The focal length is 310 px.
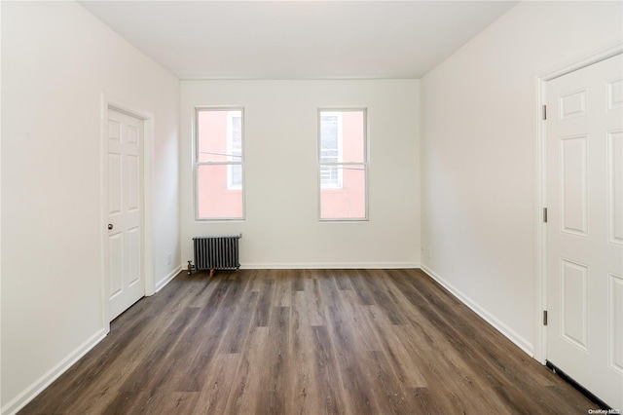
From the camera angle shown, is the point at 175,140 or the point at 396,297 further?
the point at 175,140

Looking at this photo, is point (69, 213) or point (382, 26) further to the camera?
point (382, 26)

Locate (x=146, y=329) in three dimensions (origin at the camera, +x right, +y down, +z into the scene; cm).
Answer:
(-153, 113, 284)

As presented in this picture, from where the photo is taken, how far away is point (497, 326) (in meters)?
2.80

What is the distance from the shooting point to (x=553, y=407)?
1.83 meters

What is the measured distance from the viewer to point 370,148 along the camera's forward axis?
4.70 metres

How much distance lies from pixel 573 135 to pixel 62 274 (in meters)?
3.72

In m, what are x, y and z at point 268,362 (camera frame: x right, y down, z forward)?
(-0.33, 1.17, 2.30)

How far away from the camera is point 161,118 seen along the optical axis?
3922 mm

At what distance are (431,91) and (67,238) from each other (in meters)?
4.40

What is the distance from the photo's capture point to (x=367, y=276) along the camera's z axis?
4.42 metres

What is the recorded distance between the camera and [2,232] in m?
1.77

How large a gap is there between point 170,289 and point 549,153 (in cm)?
414

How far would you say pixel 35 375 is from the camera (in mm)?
1980

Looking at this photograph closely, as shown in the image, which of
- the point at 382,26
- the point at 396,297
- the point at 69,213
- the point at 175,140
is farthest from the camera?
the point at 175,140

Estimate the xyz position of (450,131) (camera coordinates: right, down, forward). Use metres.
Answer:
(1.69, -0.93, 3.72)

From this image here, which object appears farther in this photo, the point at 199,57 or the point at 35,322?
the point at 199,57

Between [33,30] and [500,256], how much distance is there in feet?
13.1

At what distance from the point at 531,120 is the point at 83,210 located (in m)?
3.62

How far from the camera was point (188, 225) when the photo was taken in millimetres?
4680

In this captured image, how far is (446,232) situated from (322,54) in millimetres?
2659

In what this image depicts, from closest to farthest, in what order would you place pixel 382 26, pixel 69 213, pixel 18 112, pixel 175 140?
1. pixel 18 112
2. pixel 69 213
3. pixel 382 26
4. pixel 175 140

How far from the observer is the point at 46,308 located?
82.6 inches
